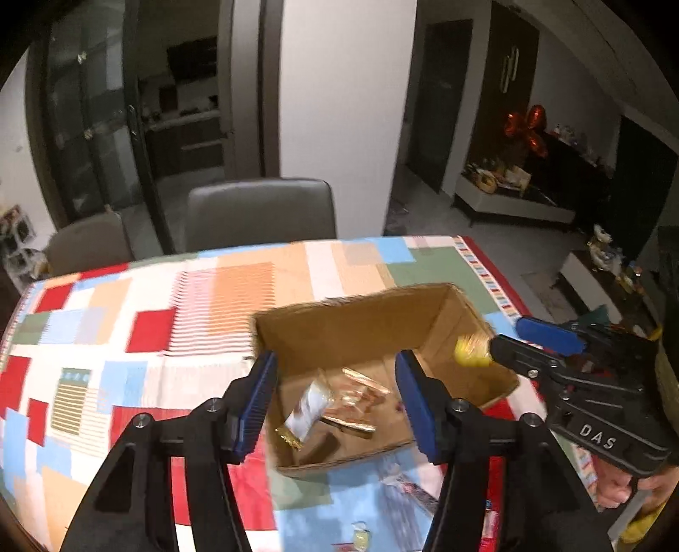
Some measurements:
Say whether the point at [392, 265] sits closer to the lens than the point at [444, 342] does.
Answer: No.
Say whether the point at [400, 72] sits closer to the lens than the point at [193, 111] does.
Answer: Yes.
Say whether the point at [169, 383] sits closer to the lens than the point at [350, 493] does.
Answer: No.
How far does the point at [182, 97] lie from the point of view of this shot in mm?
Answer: 2275 millimeters.
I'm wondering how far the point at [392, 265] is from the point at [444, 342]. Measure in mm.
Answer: 252 millimeters.
